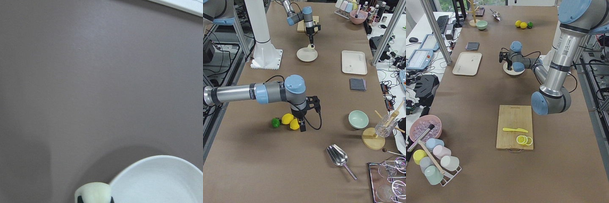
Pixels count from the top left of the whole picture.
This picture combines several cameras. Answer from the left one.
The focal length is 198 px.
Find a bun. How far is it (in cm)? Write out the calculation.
Pixel: (93, 192)
Endpoints: (75, 192), (111, 192)
Span in pixels = 111 - 75 = 36 px
Real span: about 2.7 cm
Depth = focal length * real span / span in pixels = 198 * 2.7 / 36 = 14.9 cm
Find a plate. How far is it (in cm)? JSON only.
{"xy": [166, 181], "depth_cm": 25.9}
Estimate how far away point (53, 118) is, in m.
0.232
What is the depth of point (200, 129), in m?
0.305
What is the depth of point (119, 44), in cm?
28.4
